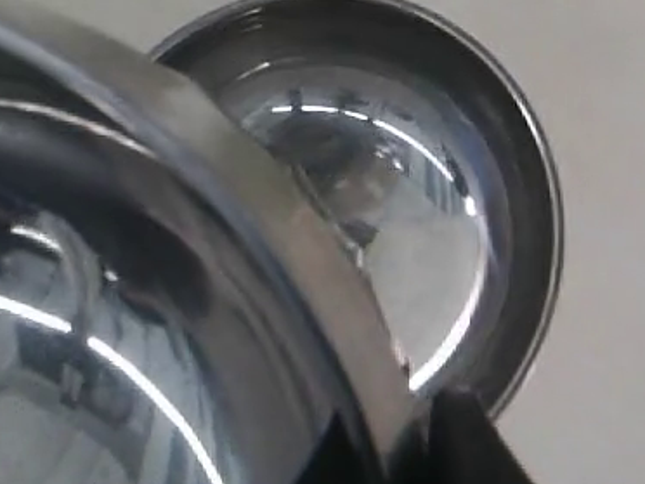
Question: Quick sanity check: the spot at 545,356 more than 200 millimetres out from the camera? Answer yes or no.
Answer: Yes.

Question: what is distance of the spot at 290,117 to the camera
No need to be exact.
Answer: 261 millimetres.

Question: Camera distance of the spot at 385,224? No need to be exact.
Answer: 260 millimetres.

